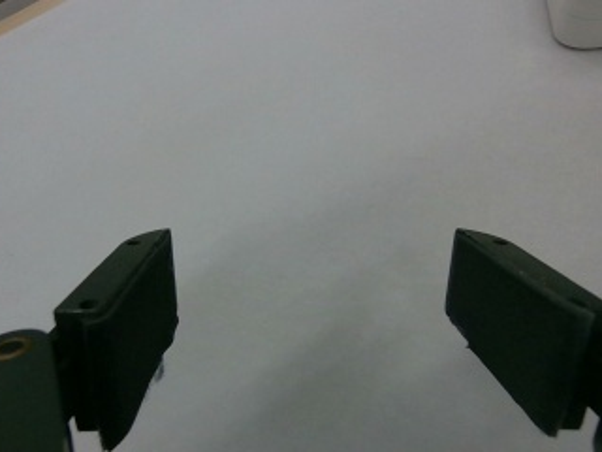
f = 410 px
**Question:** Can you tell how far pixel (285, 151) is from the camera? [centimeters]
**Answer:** Around 19.2 cm.

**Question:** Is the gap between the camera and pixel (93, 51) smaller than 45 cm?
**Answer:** Yes.

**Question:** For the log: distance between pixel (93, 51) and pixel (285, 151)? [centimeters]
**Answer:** Around 19.1 cm.

